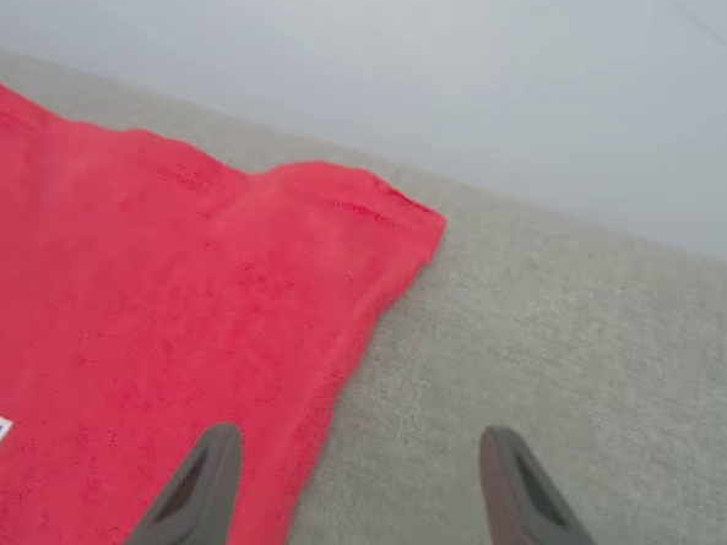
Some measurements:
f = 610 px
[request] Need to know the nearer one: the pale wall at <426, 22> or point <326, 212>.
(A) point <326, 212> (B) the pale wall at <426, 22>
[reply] A
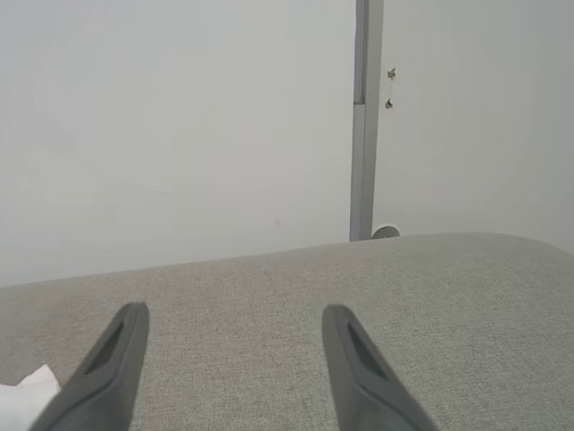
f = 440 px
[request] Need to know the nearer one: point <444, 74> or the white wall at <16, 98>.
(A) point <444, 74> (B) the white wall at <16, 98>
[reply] B
